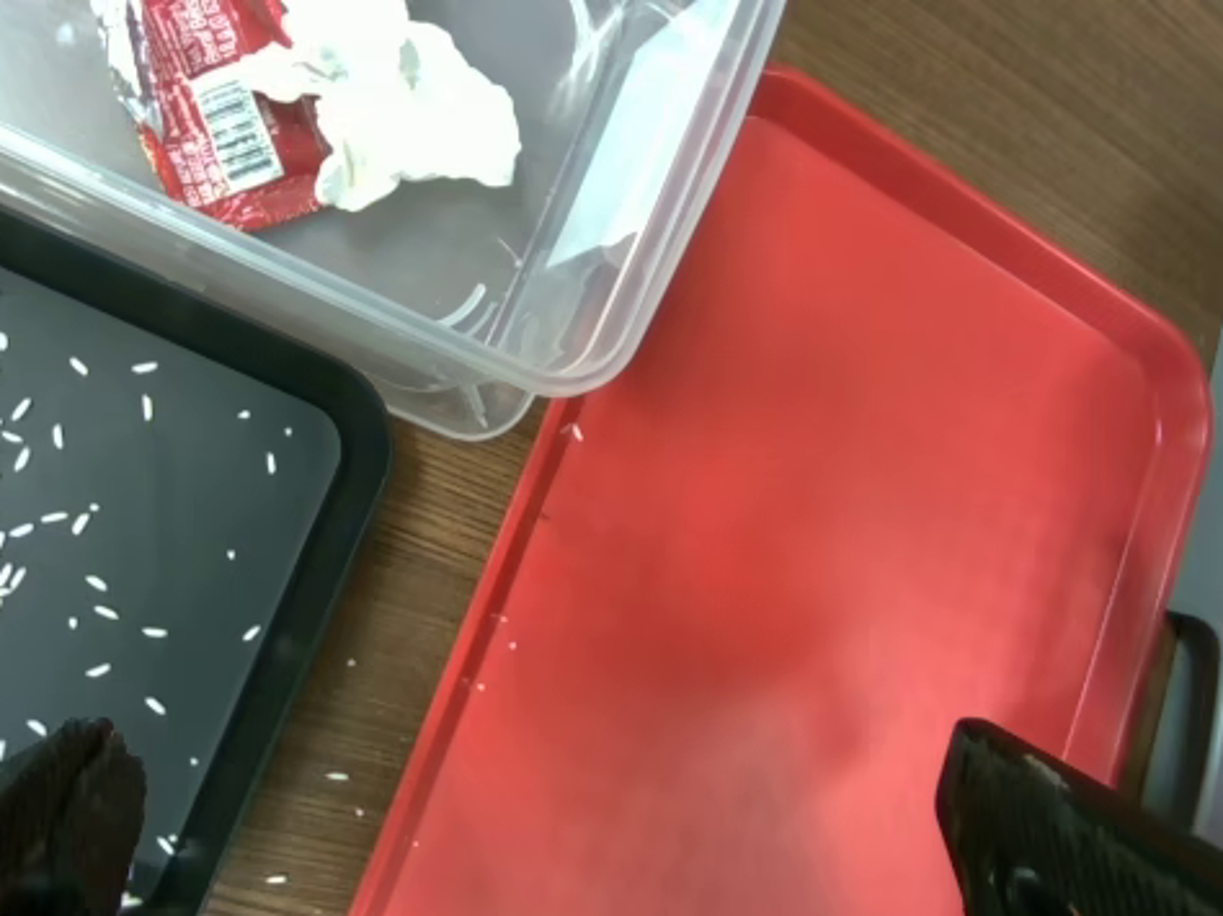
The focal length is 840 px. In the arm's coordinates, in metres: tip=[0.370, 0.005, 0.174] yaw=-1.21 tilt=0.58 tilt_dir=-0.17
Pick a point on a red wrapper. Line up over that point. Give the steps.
Red wrapper: pixel (238, 153)
Going straight down, the gripper lands at: (357, 590)
Offset right in the image ≈ -0.039 m
Offset up in the image ≈ 0.130 m
Image right, in the arm's axes = (cos(yaw), sin(yaw)) = (cos(-1.21), sin(-1.21)) = (0.353, -0.936)
Image up, in the arm's axes = (-sin(yaw), cos(yaw)) = (0.936, 0.353)
Move = offset right × image right + offset up × image up = -0.039 × (0.353, -0.936) + 0.130 × (0.936, 0.353) = (0.108, 0.082) m
Target = tip + move = (0.370, 0.005) + (0.108, 0.082) = (0.478, 0.087) m
Length of the move = √(0.108² + 0.082²) = 0.136 m
Lined up before moving (within 0.02 m)? 0.136 ≥ 0.02, so no
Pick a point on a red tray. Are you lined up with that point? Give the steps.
Red tray: pixel (839, 540)
Going straight down, the gripper lands at: (357, 590)
Offset right in the image ≈ 0.186 m
Offset up in the image ≈ 0.015 m
Image right, in the arm's axes = (cos(yaw), sin(yaw)) = (cos(-1.21), sin(-1.21)) = (0.353, -0.936)
Image up, in the arm's axes = (-sin(yaw), cos(yaw)) = (0.936, 0.353)
Move = offset right × image right + offset up × image up = 0.186 × (0.353, -0.936) + 0.015 × (0.936, 0.353) = (0.080, -0.169) m
Target = tip + move = (0.370, 0.005) + (0.080, -0.169) = (0.450, -0.164) m
Length of the move = √(0.080² + (-0.169)²) = 0.187 m
Lined up (within 0.02 m)? 0.187 ≥ 0.02, so no
